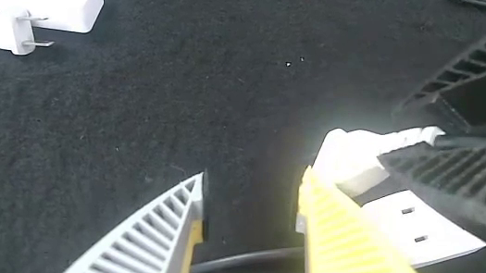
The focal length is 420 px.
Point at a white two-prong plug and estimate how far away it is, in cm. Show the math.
Pixel: (6, 31)
Edges: (8, 11), (8, 49)
Size in pixels = 49 − 11 = 38 px
Actual size ≈ 1.9 cm
Distance = focal length × actual size ÷ size in pixels = 420 × 1.9 ÷ 38 = 21.0 cm
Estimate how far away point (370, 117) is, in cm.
21.5
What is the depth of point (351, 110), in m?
0.217
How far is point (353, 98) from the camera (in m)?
0.221
